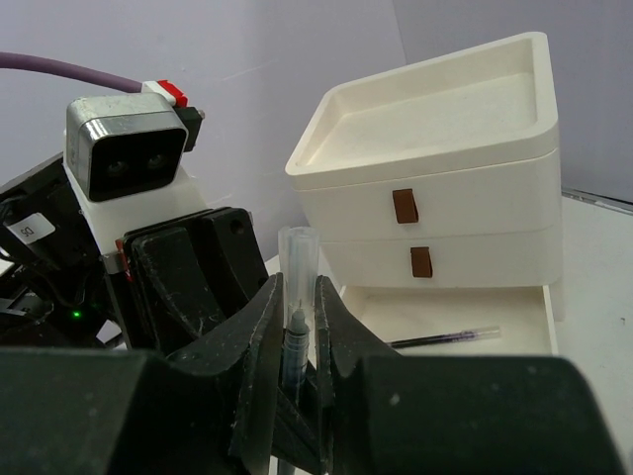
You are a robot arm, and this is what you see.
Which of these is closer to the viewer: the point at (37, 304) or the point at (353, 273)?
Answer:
the point at (37, 304)
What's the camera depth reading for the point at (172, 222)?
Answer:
187mm
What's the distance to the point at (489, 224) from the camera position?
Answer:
378mm
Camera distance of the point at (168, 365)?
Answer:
39mm
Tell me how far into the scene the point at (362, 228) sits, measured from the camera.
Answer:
438mm
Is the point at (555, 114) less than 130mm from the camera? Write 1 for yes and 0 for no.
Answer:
0
